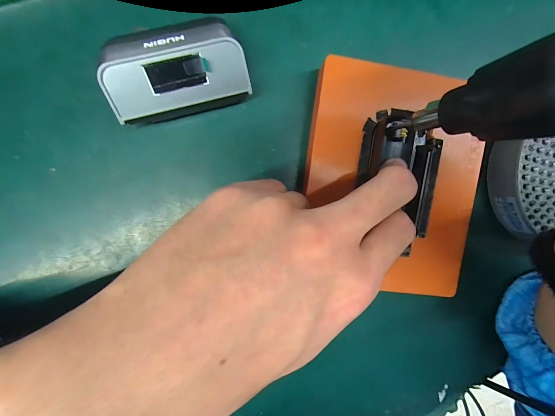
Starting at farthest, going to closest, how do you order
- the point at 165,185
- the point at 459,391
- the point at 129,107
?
the point at 459,391 > the point at 165,185 > the point at 129,107

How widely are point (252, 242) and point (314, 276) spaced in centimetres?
2.5

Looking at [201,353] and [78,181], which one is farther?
[78,181]

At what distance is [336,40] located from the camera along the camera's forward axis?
16.2 centimetres

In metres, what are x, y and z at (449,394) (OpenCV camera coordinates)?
(0.134, 0.145, 0.193)

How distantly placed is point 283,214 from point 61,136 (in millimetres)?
148

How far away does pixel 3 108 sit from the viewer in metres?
0.138

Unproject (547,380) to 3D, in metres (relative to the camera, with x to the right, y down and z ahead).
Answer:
(0.165, 0.105, 0.152)

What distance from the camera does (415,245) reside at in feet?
0.528

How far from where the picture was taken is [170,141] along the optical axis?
155 mm

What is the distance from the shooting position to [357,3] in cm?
15.9

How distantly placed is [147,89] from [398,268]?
182 millimetres

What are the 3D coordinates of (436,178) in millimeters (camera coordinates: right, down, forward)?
(101, -19, 158)

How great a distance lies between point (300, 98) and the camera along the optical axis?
163 mm

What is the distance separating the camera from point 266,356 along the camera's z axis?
0.272ft

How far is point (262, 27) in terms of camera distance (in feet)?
0.501

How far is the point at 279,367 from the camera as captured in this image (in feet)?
0.285

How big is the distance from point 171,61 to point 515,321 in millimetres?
276

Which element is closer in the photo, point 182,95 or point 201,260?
point 201,260

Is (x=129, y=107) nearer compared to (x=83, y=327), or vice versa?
(x=83, y=327)

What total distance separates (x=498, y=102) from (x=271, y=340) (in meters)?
0.119

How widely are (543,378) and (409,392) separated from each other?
0.081m

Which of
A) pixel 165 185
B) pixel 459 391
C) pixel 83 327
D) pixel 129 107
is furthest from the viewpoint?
pixel 459 391
